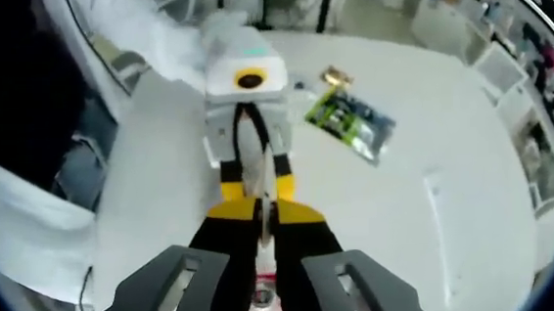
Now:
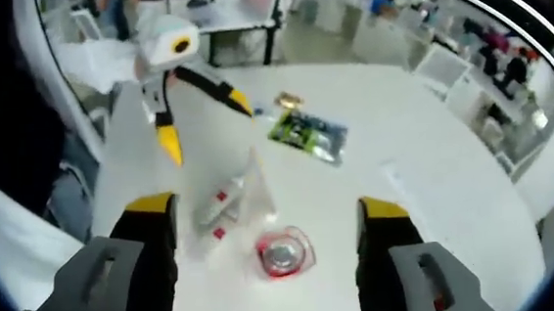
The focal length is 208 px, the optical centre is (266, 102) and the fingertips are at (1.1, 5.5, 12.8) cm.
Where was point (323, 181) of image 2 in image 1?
[358, 179]
